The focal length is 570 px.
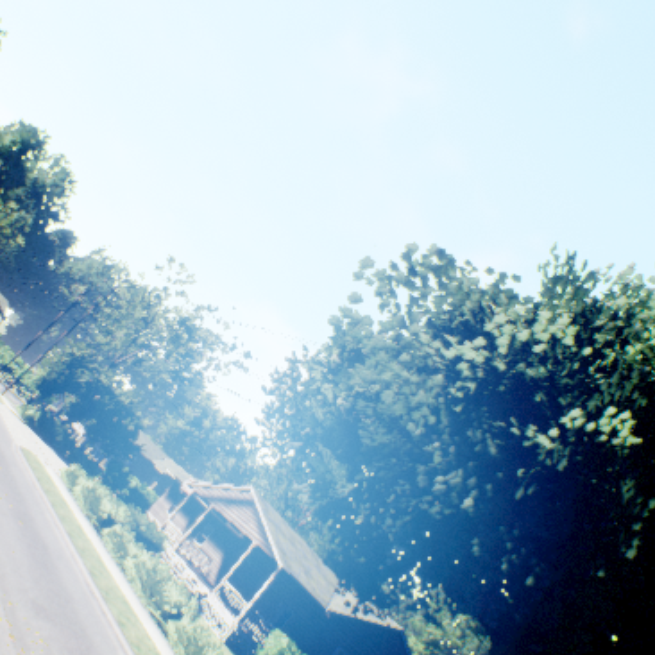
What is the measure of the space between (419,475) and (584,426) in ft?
13.9

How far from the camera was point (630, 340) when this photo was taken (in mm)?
16854

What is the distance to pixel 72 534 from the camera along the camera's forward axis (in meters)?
18.9

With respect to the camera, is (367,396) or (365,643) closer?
(367,396)

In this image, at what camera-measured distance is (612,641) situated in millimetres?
15885

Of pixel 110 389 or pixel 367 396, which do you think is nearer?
pixel 367 396

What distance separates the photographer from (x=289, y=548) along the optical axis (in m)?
30.7

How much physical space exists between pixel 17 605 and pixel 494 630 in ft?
48.6

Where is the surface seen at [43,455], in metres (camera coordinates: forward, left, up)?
(30.88, 16.46, -7.42)

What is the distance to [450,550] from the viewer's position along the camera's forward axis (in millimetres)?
16480

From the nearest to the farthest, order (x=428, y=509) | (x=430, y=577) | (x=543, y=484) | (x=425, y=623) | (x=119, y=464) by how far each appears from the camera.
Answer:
(x=543, y=484) < (x=428, y=509) < (x=430, y=577) < (x=119, y=464) < (x=425, y=623)

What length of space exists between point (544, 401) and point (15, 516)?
46.8 ft

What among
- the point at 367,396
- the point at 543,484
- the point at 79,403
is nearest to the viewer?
the point at 543,484

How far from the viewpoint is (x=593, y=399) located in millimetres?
12093

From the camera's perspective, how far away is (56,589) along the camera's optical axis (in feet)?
41.9

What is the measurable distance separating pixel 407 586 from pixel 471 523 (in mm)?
4864

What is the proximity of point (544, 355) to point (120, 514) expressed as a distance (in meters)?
19.6

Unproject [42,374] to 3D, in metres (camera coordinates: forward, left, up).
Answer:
(38.92, 20.80, -3.47)

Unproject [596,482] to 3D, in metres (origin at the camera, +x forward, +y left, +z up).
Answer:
(13.62, -5.84, -3.47)

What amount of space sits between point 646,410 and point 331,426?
32.4ft

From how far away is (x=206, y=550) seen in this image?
126ft

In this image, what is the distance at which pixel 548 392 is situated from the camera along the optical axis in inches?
526
